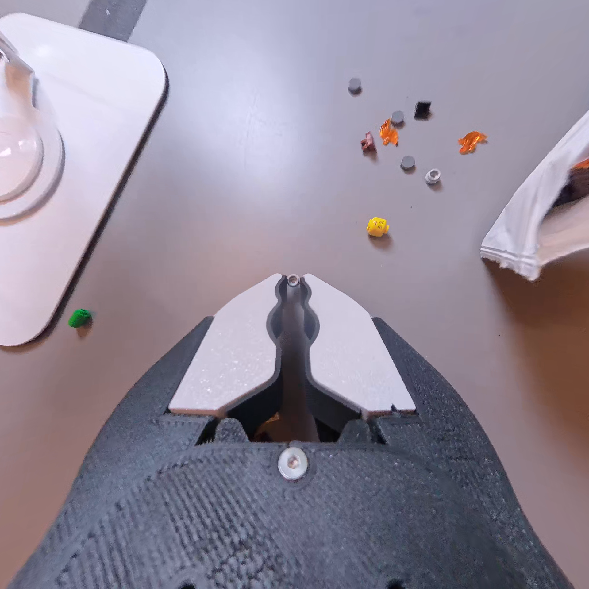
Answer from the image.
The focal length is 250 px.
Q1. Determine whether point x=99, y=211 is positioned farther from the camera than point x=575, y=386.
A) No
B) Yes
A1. B

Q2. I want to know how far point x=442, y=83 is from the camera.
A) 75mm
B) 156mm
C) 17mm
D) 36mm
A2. B

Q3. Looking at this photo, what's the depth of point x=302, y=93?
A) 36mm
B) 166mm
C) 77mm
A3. B

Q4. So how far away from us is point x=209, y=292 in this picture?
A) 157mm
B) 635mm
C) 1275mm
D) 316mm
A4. A

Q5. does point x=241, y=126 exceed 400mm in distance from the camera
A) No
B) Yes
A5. A

